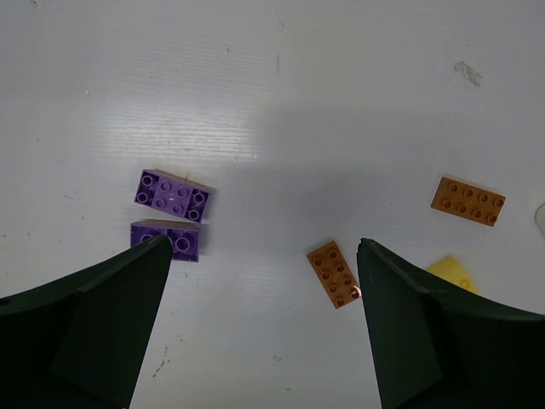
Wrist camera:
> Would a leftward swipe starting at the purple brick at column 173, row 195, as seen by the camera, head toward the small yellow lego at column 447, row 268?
No
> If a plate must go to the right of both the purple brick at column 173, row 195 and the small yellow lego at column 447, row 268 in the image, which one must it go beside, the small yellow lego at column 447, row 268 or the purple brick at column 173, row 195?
The small yellow lego
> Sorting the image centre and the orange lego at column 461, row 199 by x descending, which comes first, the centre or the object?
The object
